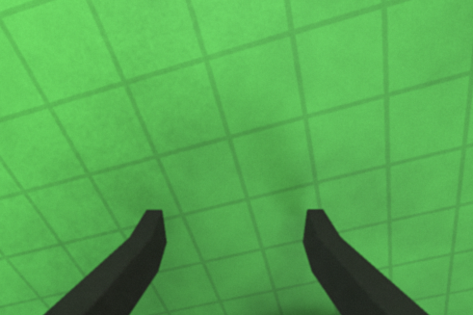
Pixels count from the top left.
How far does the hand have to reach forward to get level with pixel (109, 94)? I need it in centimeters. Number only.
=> 1.0
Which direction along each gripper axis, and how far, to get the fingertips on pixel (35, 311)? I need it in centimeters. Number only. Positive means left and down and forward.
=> [+12.2, +7.4, +0.9]
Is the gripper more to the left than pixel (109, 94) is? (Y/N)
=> N
